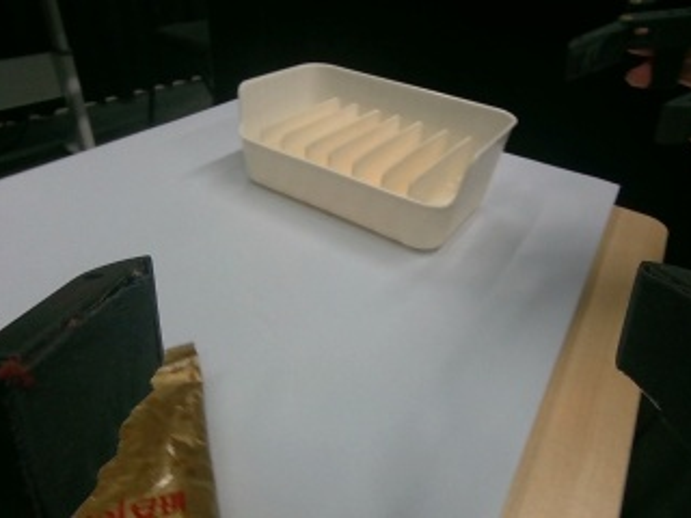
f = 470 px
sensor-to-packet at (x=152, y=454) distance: 21.1cm
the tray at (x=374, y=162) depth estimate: 40.6cm
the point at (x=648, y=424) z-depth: 29.5cm
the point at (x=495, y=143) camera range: 38.0cm
